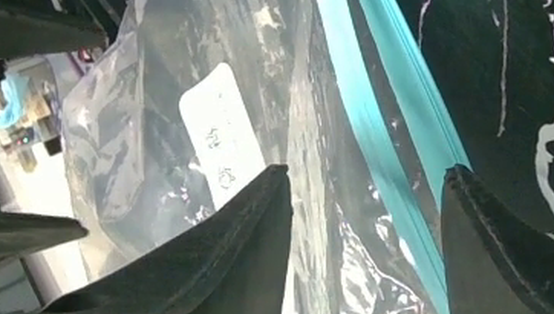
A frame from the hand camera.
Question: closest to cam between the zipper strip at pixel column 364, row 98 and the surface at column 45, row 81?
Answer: the zipper strip at pixel column 364, row 98

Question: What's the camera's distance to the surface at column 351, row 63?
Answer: 18.2 centimetres

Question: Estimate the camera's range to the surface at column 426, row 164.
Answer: 17.6 centimetres

